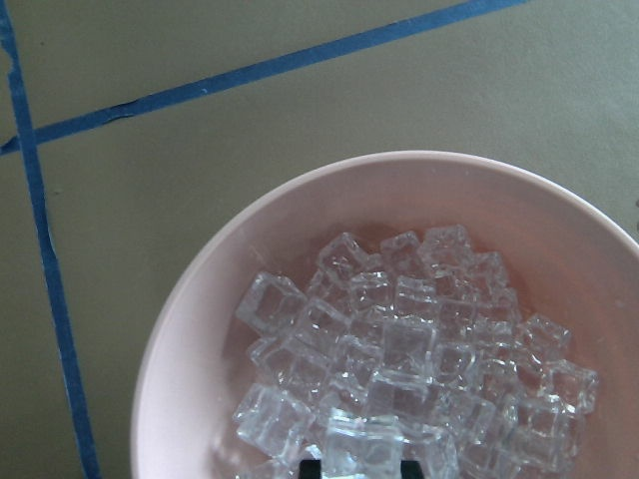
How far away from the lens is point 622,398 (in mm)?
194

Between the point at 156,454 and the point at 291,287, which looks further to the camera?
the point at 291,287

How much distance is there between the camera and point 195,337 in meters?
0.191

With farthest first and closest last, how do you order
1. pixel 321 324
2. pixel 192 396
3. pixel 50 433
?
pixel 50 433
pixel 321 324
pixel 192 396

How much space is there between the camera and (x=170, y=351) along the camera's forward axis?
0.578 feet

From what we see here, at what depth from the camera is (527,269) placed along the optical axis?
0.694 ft

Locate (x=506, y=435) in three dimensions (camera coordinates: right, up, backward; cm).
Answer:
(8.2, -8.7, -20.4)

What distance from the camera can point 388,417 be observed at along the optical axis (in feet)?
0.667

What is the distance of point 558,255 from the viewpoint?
0.188 meters

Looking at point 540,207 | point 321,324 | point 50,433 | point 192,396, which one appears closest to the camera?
point 540,207

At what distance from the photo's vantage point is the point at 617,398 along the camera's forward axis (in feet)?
0.644

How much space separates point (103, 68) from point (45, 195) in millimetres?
86

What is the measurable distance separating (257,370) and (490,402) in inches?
4.27

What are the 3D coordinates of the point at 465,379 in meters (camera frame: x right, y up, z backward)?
(0.065, -0.064, -0.208)

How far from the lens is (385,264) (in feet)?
0.741

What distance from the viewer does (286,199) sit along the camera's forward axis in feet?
0.567

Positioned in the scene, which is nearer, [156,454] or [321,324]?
[156,454]

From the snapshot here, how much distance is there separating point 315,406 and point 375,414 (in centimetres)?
2.7

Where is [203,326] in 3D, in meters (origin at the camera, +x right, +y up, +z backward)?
(-0.049, -0.037, -0.194)

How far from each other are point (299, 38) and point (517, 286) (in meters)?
0.189

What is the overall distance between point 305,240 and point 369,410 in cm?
8.2

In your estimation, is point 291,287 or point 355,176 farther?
point 291,287

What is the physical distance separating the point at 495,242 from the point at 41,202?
261 mm
